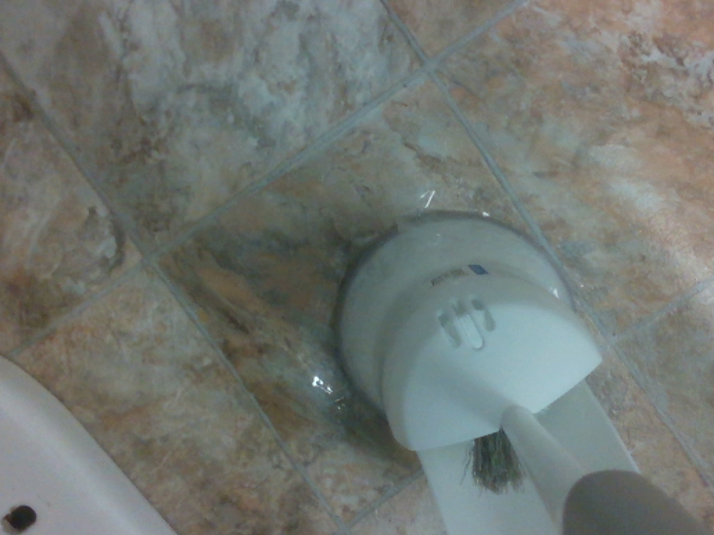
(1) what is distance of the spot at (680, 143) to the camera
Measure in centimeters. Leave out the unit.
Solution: 48.0
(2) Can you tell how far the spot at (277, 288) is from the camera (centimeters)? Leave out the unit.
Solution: 49.3
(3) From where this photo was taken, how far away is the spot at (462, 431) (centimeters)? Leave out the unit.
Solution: 32.5
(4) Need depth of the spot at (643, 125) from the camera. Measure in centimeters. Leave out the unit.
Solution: 47.8
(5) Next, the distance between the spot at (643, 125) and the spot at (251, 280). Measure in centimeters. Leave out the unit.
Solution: 24.4
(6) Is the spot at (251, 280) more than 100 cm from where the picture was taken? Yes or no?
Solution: No.
